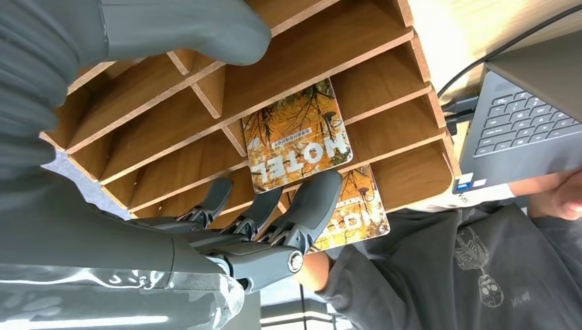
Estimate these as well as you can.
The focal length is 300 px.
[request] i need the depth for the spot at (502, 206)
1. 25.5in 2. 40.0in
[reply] 1
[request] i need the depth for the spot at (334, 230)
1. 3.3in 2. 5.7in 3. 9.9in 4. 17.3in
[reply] 2
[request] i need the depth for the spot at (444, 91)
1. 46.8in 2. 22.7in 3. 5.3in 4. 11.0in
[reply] 4
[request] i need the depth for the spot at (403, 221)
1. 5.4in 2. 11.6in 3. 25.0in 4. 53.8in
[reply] 3
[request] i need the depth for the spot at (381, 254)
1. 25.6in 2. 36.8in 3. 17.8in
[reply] 1
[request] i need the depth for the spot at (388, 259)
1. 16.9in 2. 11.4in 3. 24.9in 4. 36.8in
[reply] 3
